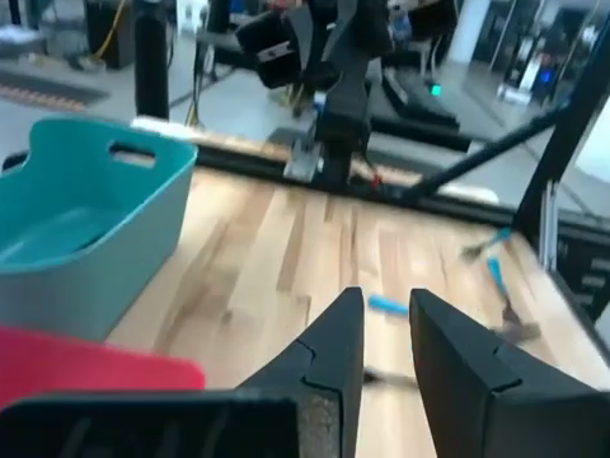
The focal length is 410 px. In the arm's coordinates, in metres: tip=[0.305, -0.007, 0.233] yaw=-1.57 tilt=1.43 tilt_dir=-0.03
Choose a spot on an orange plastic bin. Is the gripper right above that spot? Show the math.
Orange plastic bin: at (6, 364)
Where the gripper would land: below the picture
Offset right in the picture ≈ -0.218 m
Offset up in the picture ≈ 0.122 m
Picture right, in the arm's axes = (cos(yaw), sin(yaw)) = (cos(-1.57), sin(-1.57)) = (0.001, -1.000)
Picture up, in the arm's axes = (-sin(yaw), cos(yaw)) = (1.000, 0.001)
Move = offset right × picture right + offset up × picture up = -0.218 × (0.001, -1.000) + 0.122 × (1.000, 0.001) = (0.122, 0.218) m
Target = tip + move = (0.305, -0.007) + (0.122, 0.218) = (0.427, 0.211) m
Distance to move = √(0.122² + 0.218²) = 0.250 m
Lined up (within 0.02 m)? 0.250 ≥ 0.02, so no
